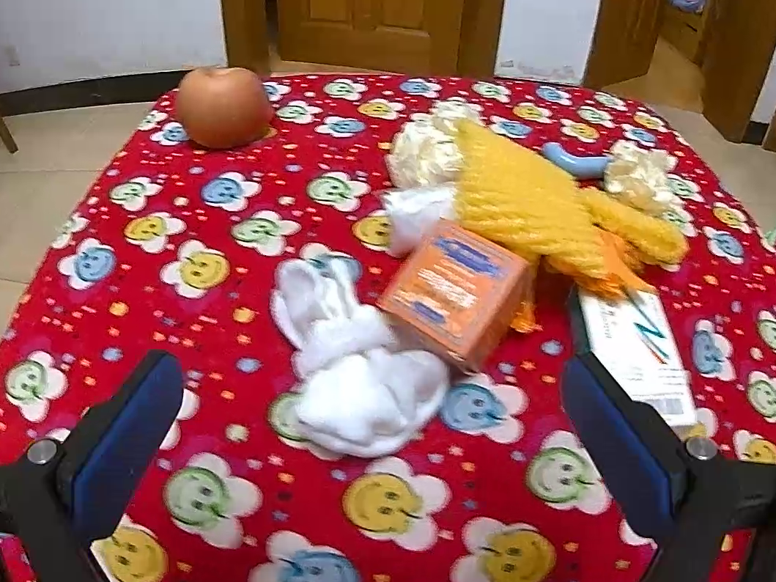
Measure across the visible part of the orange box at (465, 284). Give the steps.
True size ≈ 4.9 cm
Edges: (422, 341), (496, 244)
Size in the image = √((496 - 422)² + (341 - 244)²) = 122 px
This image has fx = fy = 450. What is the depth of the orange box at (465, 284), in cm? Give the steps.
Distance = focal length × true size / size in the image = 450 × 4.9 / 122 = 18.1 cm
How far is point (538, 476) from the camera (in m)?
0.156
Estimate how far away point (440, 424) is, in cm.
17.7
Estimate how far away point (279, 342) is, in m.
0.207
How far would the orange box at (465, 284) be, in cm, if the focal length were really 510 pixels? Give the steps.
Distance = focal length × true size / size in the image = 510 × 4.9 / 122 = 20.5 cm
